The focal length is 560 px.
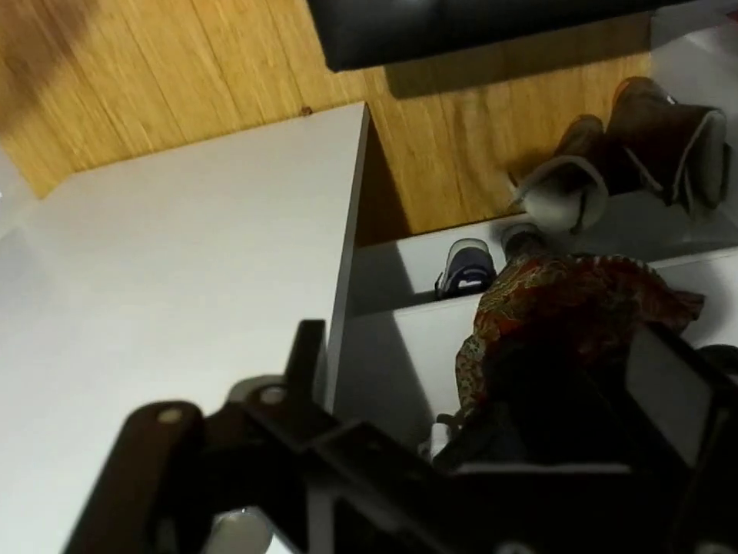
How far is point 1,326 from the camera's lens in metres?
0.748

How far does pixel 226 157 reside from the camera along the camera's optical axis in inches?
41.70

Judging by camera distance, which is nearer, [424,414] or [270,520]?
[270,520]

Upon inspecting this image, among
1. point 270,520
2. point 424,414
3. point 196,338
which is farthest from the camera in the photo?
point 424,414

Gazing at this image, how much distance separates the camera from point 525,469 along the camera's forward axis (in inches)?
3.85

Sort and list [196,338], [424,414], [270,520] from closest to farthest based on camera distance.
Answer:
[270,520], [196,338], [424,414]

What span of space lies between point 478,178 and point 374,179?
22.2 centimetres

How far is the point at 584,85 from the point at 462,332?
1.845 feet

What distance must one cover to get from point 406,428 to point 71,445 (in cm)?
63.3

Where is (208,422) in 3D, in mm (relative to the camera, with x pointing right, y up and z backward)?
(-32, -29, -113)

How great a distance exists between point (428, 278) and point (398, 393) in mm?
244

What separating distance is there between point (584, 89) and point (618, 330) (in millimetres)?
529

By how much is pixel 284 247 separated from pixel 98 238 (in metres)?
0.374

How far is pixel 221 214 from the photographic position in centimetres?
85.8

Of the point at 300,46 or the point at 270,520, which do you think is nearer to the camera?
the point at 270,520

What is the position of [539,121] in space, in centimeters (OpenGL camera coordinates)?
(34.2, 31.2, -113.6)

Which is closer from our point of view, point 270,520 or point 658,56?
point 270,520

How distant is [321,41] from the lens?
63.7cm

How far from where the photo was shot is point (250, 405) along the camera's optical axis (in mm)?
112

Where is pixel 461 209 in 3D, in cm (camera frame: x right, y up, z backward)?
(20.5, 14.9, -125.0)

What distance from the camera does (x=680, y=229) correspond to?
0.933 metres

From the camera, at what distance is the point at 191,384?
21.45 inches

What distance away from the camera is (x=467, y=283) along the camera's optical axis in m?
1.018
